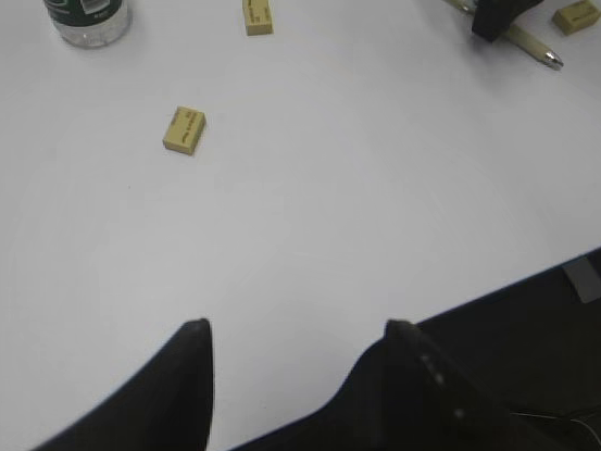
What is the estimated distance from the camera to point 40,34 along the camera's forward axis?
16.67 inches

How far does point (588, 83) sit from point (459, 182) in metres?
0.149

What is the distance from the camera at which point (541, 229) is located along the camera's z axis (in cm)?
38.2

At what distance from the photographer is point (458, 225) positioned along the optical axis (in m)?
0.379

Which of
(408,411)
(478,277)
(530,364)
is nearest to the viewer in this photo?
(408,411)

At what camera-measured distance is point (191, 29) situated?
436 mm

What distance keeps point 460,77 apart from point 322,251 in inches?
7.50

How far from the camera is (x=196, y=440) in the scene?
0.340 ft

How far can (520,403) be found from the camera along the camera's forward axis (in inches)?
41.42

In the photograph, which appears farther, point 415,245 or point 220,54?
point 220,54

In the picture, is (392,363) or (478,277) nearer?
(392,363)

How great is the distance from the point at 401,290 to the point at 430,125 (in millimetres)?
136

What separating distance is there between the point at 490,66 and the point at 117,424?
43.5cm

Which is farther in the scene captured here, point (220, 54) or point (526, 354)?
point (526, 354)

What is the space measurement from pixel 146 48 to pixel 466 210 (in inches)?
10.95

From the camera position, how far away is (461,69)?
0.437 metres

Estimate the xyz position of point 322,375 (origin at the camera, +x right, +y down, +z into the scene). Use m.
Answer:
(0.013, 0.092, 0.331)

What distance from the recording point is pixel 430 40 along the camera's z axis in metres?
0.447

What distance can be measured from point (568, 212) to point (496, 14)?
0.154 metres

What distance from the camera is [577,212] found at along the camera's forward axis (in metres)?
0.390

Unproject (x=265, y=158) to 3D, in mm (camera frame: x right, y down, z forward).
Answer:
(-26, -50, 391)

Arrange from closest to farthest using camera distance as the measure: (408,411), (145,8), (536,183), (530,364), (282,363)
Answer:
1. (408,411)
2. (282,363)
3. (536,183)
4. (145,8)
5. (530,364)

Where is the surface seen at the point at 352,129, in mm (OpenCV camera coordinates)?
(40, -73, 407)
